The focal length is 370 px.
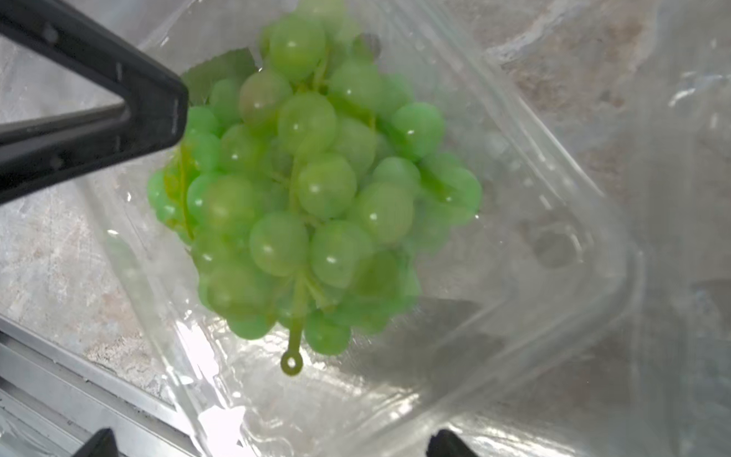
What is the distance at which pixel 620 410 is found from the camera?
7.23 inches

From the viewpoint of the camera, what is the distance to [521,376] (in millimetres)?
190

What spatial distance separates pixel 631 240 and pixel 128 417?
0.956ft

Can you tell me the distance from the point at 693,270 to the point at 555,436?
0.278 ft

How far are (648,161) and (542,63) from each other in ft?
0.193

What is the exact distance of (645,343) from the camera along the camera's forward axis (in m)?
0.184

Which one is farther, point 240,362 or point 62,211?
point 62,211

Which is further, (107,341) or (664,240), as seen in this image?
(107,341)

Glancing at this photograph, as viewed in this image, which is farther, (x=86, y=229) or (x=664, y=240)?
(x=86, y=229)

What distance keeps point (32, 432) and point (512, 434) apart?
0.321 meters

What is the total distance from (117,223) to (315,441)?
0.184 meters

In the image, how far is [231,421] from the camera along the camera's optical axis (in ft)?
0.683

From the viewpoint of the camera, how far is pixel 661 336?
0.603ft

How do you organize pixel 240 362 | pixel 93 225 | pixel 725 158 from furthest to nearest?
pixel 93 225
pixel 240 362
pixel 725 158

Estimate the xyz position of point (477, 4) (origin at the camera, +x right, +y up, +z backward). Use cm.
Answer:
(5.2, 10.3, -20.3)

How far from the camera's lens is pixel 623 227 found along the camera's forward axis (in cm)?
18.8

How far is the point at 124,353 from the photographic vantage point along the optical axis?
0.732 ft

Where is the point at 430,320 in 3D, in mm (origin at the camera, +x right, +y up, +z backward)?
(30, -43, -197)

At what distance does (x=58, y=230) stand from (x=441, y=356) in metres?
0.275

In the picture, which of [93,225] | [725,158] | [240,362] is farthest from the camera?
[93,225]

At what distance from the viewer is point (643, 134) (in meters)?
0.190

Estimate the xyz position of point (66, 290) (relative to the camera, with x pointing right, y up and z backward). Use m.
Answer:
(-0.220, -0.043, -0.235)

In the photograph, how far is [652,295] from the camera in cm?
18.5
